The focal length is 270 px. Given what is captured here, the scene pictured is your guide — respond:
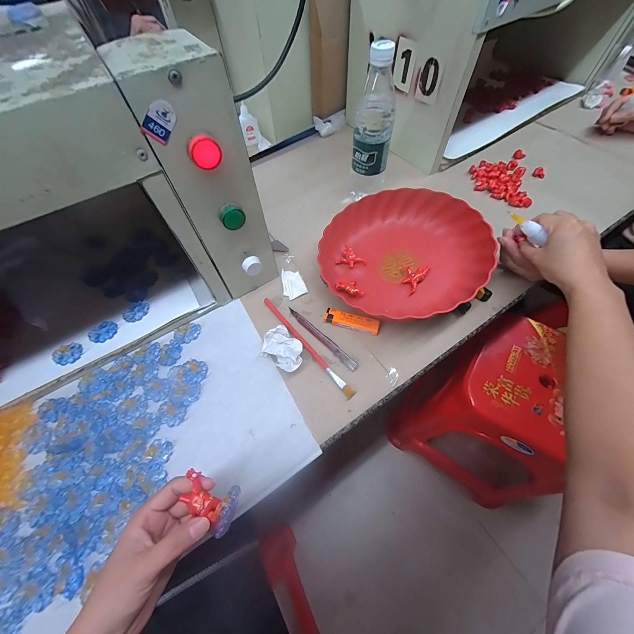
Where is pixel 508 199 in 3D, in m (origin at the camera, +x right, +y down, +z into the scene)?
(0.367, -0.225, 0.523)

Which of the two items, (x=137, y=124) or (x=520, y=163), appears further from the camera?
(x=520, y=163)

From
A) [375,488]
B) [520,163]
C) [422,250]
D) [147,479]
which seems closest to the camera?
[147,479]

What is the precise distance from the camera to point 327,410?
34.2 cm

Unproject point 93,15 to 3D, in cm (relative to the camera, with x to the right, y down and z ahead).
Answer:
(-63.1, -85.2, 77.1)

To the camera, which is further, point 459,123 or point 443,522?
point 443,522

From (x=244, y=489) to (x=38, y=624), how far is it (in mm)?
212

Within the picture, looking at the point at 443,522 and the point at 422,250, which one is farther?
the point at 443,522

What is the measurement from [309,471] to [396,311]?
727 mm

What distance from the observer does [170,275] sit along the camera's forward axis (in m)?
0.44

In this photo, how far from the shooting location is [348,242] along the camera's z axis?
1.530 ft

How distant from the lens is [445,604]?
0.69 meters

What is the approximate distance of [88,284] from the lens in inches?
16.84

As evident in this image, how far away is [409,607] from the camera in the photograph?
0.72 meters

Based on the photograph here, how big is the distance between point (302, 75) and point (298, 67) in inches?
0.76

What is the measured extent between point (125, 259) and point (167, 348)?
7.59 inches

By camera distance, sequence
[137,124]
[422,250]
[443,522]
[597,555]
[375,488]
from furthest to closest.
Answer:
[375,488] > [443,522] > [422,250] > [137,124] > [597,555]

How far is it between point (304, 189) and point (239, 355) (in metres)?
0.40

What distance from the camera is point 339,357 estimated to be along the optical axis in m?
0.38

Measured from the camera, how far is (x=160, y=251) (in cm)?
46.4

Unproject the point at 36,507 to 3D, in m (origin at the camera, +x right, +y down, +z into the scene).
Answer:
(-0.309, 0.210, 0.301)

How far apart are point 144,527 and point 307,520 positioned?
2.678ft

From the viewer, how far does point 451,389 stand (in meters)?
0.66
